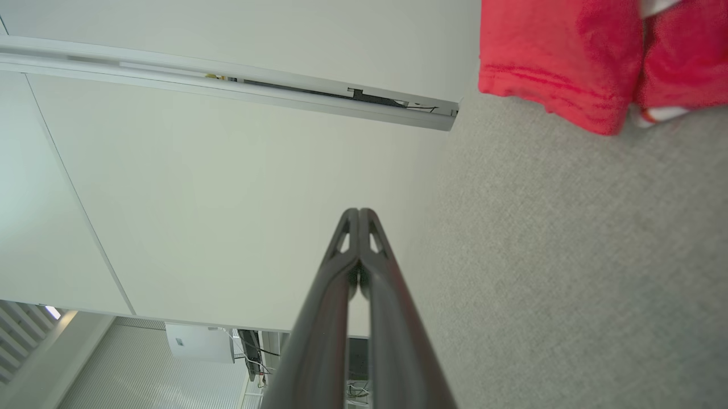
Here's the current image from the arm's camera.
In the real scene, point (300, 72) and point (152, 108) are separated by 38 cm, point to point.
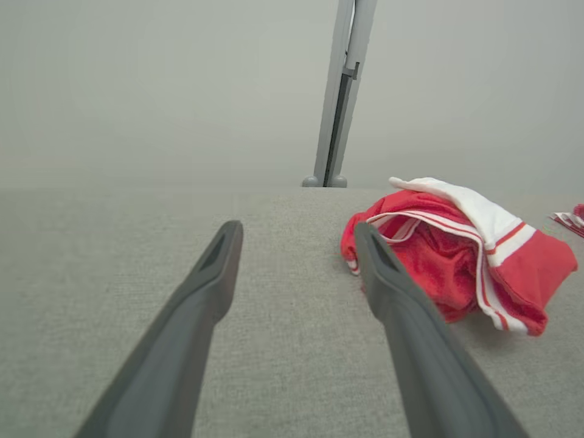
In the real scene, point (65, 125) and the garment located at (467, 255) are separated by 72 cm, point to point.
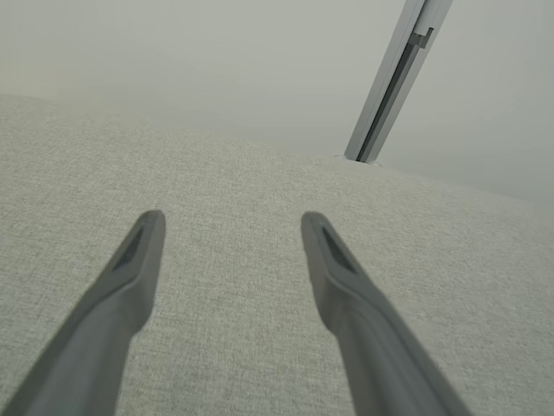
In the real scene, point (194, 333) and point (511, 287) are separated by 25 cm, point to point.
